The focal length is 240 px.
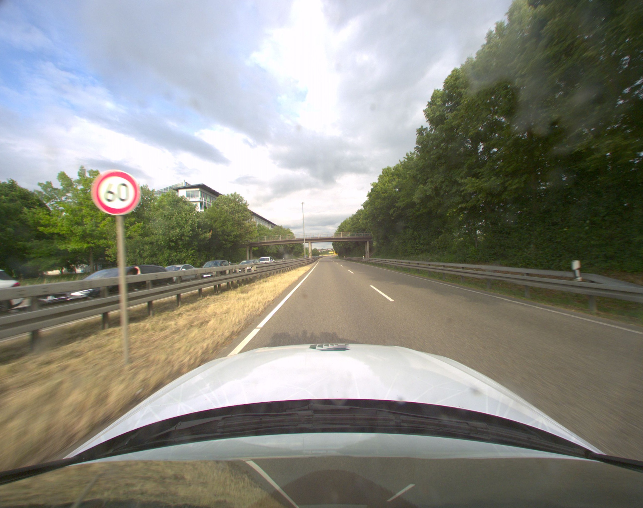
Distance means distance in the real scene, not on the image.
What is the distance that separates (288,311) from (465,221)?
15.6 meters

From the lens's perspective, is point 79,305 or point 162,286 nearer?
point 79,305

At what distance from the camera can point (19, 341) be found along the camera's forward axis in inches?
182

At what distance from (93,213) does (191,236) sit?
33.8ft

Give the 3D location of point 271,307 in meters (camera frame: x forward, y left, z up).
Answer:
(7.18, 1.62, -1.62)

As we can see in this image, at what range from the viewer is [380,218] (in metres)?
33.4

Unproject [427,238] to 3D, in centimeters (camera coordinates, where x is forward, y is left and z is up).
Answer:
(2624, -1111, 147)

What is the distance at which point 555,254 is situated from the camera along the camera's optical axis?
36.0 feet

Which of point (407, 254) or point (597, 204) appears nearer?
point (597, 204)

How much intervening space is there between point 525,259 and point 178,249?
122 feet

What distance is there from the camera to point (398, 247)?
119 ft

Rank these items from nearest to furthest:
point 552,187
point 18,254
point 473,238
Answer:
1. point 552,187
2. point 473,238
3. point 18,254

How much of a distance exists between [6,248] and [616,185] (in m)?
47.7

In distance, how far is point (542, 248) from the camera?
11.5m

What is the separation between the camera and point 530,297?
8365mm

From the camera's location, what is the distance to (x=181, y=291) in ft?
25.6

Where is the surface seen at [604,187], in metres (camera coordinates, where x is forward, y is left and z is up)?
(9.39, -10.88, 2.51)

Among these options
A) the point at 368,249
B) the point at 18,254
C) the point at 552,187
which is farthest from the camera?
the point at 368,249

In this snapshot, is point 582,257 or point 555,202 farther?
point 555,202

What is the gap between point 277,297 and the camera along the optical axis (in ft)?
29.1

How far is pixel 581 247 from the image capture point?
998 cm

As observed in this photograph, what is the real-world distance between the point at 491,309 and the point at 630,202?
697 cm

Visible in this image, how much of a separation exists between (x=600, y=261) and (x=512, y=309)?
22.3 feet
